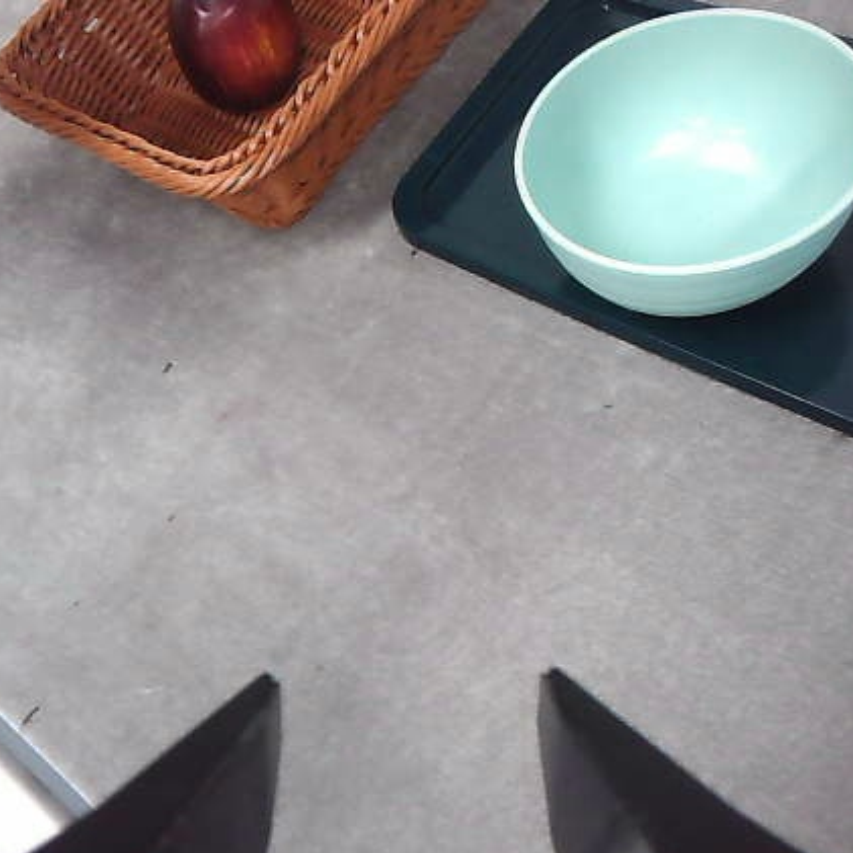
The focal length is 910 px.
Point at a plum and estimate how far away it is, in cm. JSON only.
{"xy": [238, 45], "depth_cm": 42.2}
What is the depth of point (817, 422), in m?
0.32
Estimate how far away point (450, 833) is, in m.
0.29
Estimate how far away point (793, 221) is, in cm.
34.2
